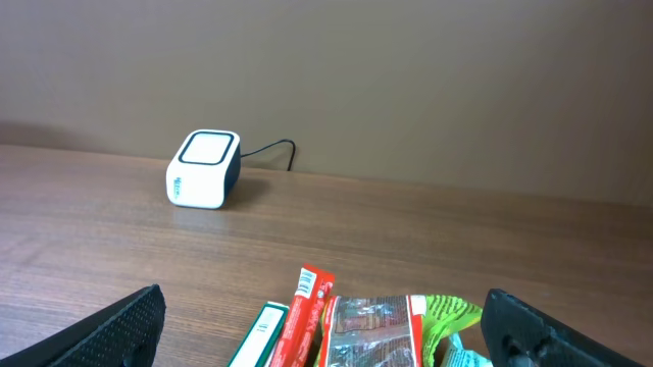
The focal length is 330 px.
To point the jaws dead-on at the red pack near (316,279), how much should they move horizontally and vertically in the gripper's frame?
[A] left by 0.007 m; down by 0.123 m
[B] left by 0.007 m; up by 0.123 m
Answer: [A] left by 0.007 m; down by 0.123 m
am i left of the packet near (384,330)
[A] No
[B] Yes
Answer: [B] Yes
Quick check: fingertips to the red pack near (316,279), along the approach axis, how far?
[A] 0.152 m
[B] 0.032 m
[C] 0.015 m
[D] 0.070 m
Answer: [A] 0.152 m
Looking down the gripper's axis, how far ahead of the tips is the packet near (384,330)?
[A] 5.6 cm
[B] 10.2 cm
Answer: [B] 10.2 cm
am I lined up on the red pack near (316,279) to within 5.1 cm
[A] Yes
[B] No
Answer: [B] No
